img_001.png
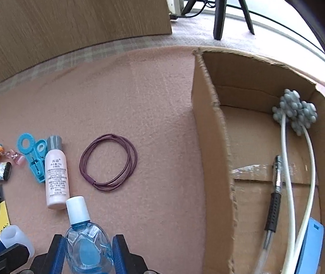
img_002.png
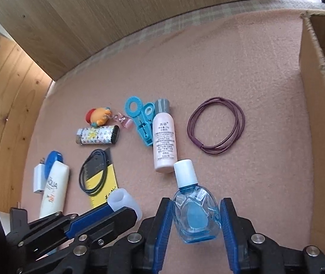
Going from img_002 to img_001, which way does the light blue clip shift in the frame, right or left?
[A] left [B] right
A

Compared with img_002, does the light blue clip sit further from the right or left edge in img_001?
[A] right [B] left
A

